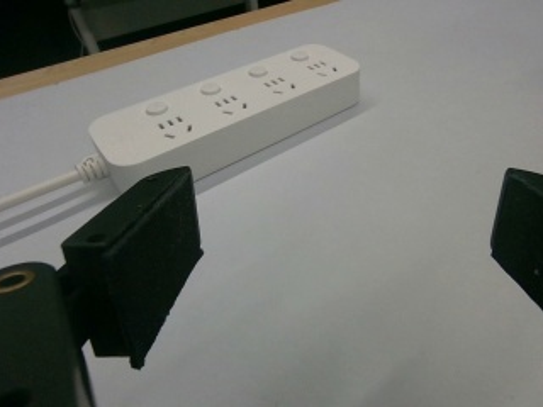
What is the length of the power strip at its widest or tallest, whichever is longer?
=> 19.5 cm
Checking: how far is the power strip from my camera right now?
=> 24.5 cm
